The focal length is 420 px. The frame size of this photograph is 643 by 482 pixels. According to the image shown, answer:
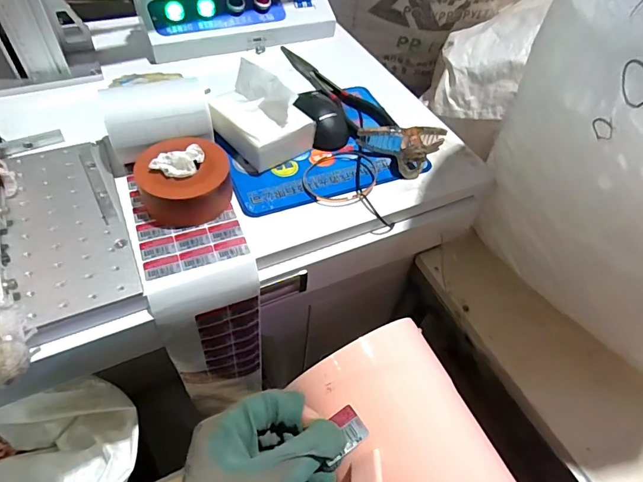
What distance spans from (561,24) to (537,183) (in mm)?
146

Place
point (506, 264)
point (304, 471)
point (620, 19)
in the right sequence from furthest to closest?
point (506, 264) → point (620, 19) → point (304, 471)

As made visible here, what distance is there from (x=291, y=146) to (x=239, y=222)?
0.417ft

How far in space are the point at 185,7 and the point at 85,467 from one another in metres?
0.692

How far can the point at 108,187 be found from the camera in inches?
18.39

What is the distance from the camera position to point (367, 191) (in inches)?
19.77

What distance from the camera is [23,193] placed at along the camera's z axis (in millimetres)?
455

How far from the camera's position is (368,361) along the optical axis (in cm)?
33.1

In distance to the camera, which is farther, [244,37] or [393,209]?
[244,37]

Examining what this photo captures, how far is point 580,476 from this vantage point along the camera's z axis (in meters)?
0.438

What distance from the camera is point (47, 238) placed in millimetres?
422

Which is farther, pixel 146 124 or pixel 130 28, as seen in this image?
pixel 130 28

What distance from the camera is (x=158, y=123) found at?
1.518 ft

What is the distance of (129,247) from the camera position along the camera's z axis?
425mm

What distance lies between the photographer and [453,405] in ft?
1.091

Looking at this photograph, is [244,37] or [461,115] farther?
[461,115]

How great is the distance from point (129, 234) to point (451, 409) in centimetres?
34.8

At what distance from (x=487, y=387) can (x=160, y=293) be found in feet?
1.384

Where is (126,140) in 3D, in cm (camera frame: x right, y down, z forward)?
(-21.3, -10.9, 45.6)

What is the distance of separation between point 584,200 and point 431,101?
473 mm

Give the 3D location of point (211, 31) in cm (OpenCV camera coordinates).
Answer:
(-17.5, -33.3, 66.5)

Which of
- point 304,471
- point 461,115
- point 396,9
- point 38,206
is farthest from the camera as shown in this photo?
point 396,9

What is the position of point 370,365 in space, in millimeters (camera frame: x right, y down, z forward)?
(39, 98, 330)
